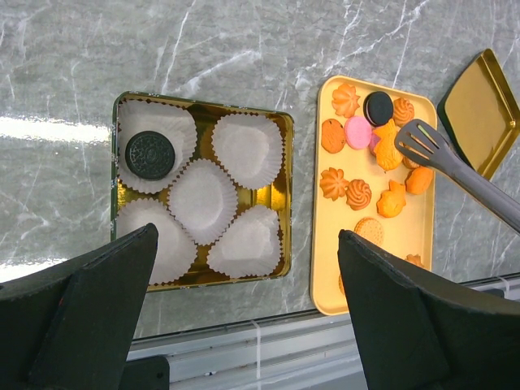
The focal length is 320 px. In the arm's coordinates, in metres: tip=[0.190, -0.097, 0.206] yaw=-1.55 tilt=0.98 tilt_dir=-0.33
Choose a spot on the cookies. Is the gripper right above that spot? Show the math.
Cookies: pixel (357, 194)
Going straight down, the gripper lands at: (171, 216)
Offset right in the picture ≈ 0.245 m
Offset up in the picture ≈ 0.026 m
Picture right, in the arm's axes = (cos(yaw), sin(yaw)) = (cos(-1.55), sin(-1.55)) = (0.021, -1.000)
Picture up, in the arm's axes = (-sin(yaw), cos(yaw)) = (1.000, 0.021)
Move = offset right · picture right + offset up · picture up = 0.245 · (0.021, -1.000) + 0.026 · (1.000, 0.021) = (0.031, -0.244) m
New position = tip + move = (0.190, -0.097) + (0.031, -0.244) = (0.221, -0.341) m
Length of the move = √(0.031² + (-0.244)²) = 0.246 m
Lined up (within 0.02 m)? 0.246 ≥ 0.02, so no
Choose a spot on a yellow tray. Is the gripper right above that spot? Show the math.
Yellow tray: pixel (414, 228)
Going straight down, the gripper lands at: (171, 216)
Offset right in the picture ≈ 0.370 m
Offset up in the picture ≈ -0.023 m
Picture right, in the arm's axes = (cos(yaw), sin(yaw)) = (cos(-1.55), sin(-1.55)) = (0.021, -1.000)
Picture up, in the arm's axes = (-sin(yaw), cos(yaw)) = (1.000, 0.021)
Move = offset right · picture right + offset up · picture up = 0.370 · (0.021, -1.000) + (-0.023) · (1.000, 0.021) = (-0.015, -0.370) m
New position = tip + move = (0.190, -0.097) + (-0.015, -0.370) = (0.175, -0.467) m
Length of the move = √((-0.015)² + (-0.370)²) = 0.370 m
Lined up (within 0.02 m)? 0.370 ≥ 0.02, so no
